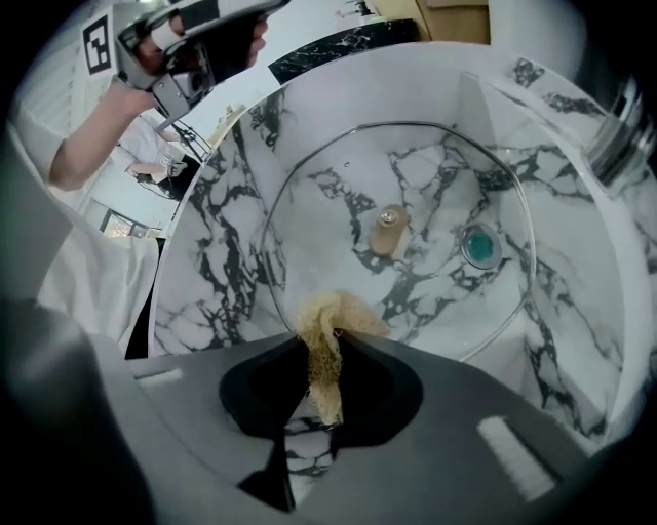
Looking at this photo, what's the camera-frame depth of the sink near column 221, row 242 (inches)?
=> Roughly 5.5 inches.
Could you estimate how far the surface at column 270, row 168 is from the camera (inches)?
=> Roughly 9.0 inches.
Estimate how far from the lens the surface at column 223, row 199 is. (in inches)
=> Roughly 5.7 inches.
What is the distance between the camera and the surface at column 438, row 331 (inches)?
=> Roughly 5.5 inches.
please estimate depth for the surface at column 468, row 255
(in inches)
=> Roughly 5.9 inches.
